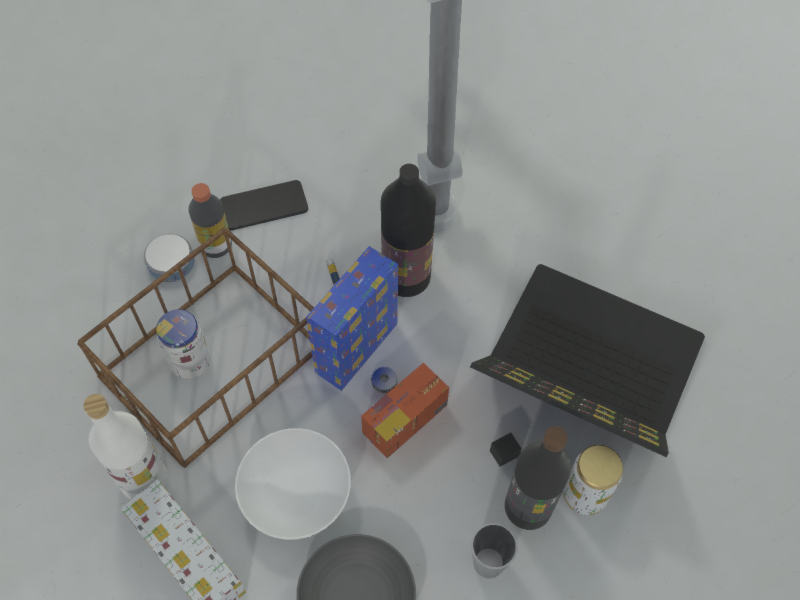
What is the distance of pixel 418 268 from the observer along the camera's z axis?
1680 millimetres

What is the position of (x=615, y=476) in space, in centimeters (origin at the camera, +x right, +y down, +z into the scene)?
(31.7, 25.9, 146.2)

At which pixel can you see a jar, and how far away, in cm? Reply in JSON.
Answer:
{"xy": [593, 479], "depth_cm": 145.9}

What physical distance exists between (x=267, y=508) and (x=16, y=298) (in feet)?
1.973

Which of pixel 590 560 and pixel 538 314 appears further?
pixel 538 314

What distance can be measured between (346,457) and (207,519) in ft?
0.783

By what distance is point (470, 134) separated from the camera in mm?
1936

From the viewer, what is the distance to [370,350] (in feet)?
5.516

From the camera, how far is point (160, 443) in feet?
5.291

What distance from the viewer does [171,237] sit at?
1.773 m

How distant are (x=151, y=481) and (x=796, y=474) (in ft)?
3.359

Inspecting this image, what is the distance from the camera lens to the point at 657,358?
1690 mm

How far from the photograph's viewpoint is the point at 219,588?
1.438 metres

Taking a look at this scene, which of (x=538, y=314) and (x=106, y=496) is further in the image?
(x=538, y=314)

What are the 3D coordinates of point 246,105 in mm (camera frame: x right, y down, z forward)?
(-303, -384, 1966)

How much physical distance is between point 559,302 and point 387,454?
16.23 inches

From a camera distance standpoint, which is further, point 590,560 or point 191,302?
point 191,302

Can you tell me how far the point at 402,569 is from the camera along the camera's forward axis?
149.8cm
